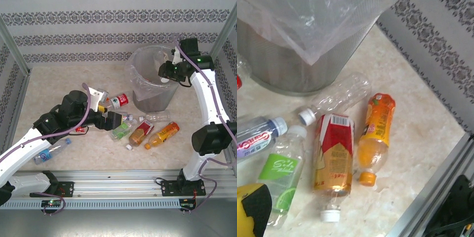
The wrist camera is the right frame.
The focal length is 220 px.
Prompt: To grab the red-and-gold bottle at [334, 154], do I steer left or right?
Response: left

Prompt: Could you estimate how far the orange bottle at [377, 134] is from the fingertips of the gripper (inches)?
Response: 13 inches

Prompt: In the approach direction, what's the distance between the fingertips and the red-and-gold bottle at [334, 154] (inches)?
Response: 9 inches

